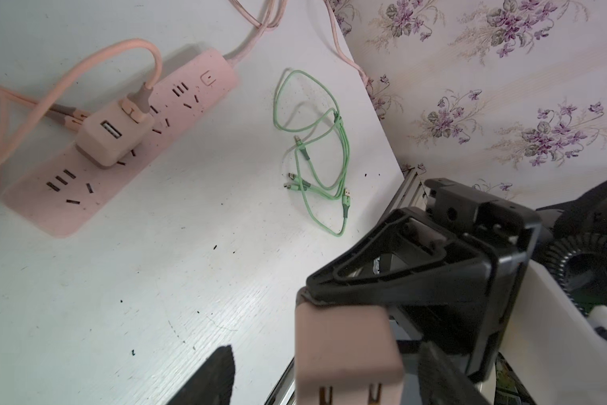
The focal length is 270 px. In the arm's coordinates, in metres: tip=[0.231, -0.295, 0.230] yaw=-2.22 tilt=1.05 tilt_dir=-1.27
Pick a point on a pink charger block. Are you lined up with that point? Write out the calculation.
Pink charger block: pixel (346, 364)
Where the gripper would land if it went straight down: (301, 352)
Gap right in the image ≈ 0.010 m
Gap up in the image ≈ -0.003 m
Image right, in the arm's axes = (cos(yaw), sin(yaw)) = (cos(-2.22), sin(-2.22)) = (-0.605, -0.797)
Image up, in the arm's axes = (-sin(yaw), cos(yaw)) = (0.797, -0.605)
Move = gap right × image right + gap up × image up = 0.010 × (-0.605, -0.797) + (-0.003) × (0.797, -0.605) = (-0.008, -0.006) m
Target = tip + move = (0.231, -0.295) + (-0.008, -0.006) = (0.223, -0.301) m
Length of the move = √((-0.008)² + (-0.006)²) = 0.010 m
Lined up (within 0.02 m)? 0.010 < 0.02, so yes
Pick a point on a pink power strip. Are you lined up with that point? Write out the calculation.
Pink power strip: pixel (55, 207)
Where the gripper would land if it went straight down: (301, 352)
Gap right in the image ≈ -0.083 m
Gap up in the image ≈ 0.078 m
Image right, in the arm's axes = (cos(yaw), sin(yaw)) = (cos(-2.22), sin(-2.22)) = (-0.605, -0.797)
Image up, in the arm's axes = (-sin(yaw), cos(yaw)) = (0.797, -0.605)
Move = gap right × image right + gap up × image up = -0.083 × (-0.605, -0.797) + 0.078 × (0.797, -0.605) = (0.112, 0.019) m
Target = tip + move = (0.231, -0.295) + (0.112, 0.019) = (0.343, -0.276) m
Length of the move = √(0.112² + 0.019²) = 0.114 m
Lined up (within 0.02 m)? 0.114 ≥ 0.02, so no
